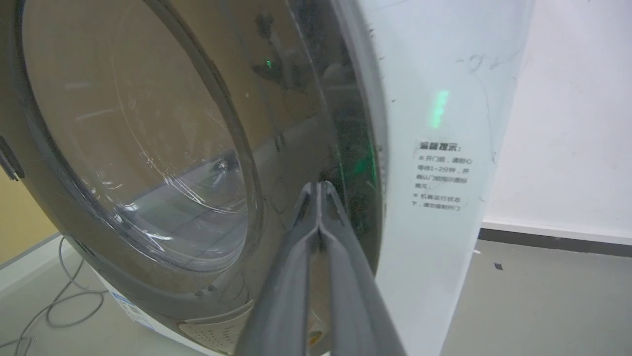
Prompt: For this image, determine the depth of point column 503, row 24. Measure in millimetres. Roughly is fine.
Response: 113mm

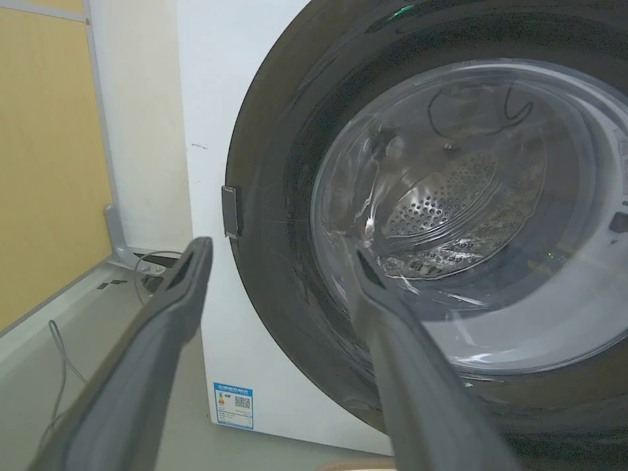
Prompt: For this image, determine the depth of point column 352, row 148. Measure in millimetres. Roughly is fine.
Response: 370mm

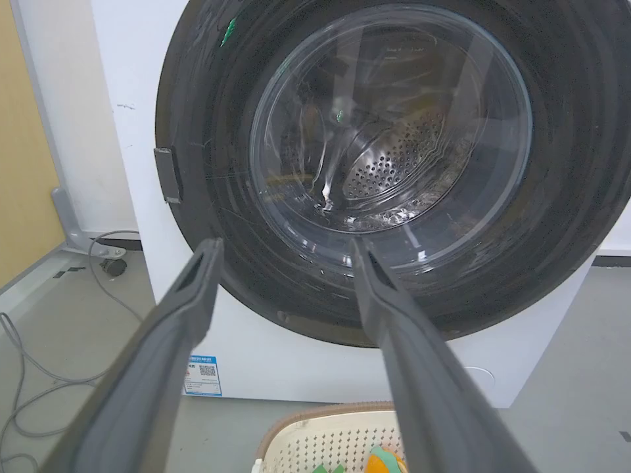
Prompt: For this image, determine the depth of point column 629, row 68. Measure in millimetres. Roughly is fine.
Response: 274mm

